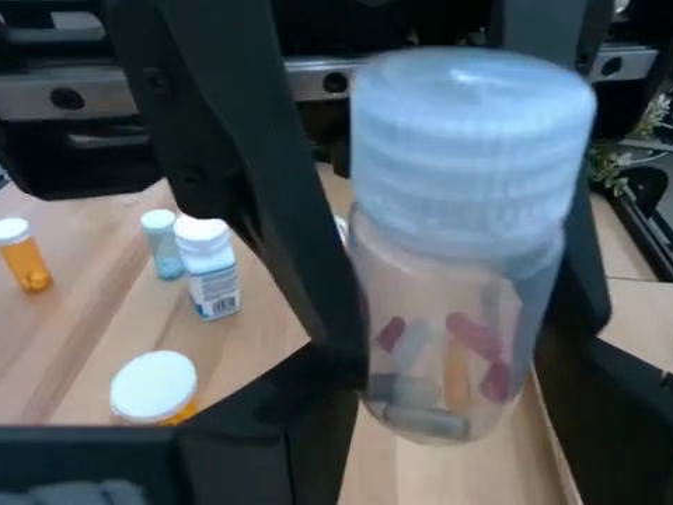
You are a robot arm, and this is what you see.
**Question:** How wide does the hand have to open to take the orange bottle seen at 10,237 in cm? Leave out the unit.
**Answer:** 2.7

**Question:** What would a ruler say the orange bottle seen at 10,237 is, lengthwise in cm? Leave out the unit.
**Answer:** 6.2

**Question:** What's the distance between the orange bottle seen at 10,237 and the ribbed white cap seen at 474,117 in cm? Leave out the unit.
**Answer:** 42.1

**Question:** Say the depth of the orange bottle seen at 10,237. Measure in cm. Leave out the unit.
**Answer:** 34.3

